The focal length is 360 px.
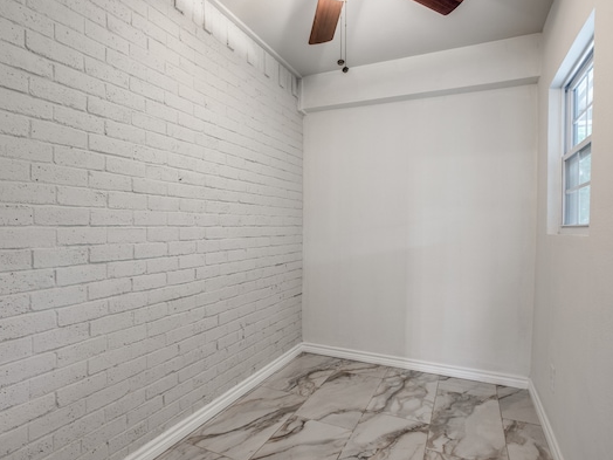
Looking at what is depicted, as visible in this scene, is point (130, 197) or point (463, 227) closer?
point (130, 197)

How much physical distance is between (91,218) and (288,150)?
6.45ft

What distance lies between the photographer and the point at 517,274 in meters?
2.78

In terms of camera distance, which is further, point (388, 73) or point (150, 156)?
point (388, 73)

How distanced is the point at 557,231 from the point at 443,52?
1.55 metres

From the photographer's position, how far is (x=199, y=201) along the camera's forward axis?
82.6 inches

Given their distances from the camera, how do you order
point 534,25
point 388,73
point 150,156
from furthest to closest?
point 388,73 → point 534,25 → point 150,156

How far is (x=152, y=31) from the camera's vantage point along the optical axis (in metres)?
1.76

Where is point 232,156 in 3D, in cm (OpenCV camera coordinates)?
(-50, -49, 241)

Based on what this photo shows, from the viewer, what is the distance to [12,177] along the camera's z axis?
1.19m

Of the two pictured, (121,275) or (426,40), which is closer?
(121,275)

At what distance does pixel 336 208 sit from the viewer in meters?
3.32

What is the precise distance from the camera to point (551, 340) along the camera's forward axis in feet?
6.93

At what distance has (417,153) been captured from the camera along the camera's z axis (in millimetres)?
3053

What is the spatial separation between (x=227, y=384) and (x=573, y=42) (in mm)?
2659

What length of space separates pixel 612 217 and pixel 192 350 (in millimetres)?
1990

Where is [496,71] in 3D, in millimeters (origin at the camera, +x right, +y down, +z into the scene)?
(1358, -1135, 2725)

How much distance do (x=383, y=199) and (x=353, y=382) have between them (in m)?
1.49

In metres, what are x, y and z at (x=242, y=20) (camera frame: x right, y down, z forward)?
(-0.43, -1.38, 2.40)

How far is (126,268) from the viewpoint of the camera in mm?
1636

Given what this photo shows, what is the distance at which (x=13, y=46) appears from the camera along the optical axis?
3.90 feet

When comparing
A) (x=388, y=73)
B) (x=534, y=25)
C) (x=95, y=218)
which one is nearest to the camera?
(x=95, y=218)

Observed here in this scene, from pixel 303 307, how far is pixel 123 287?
6.71 ft
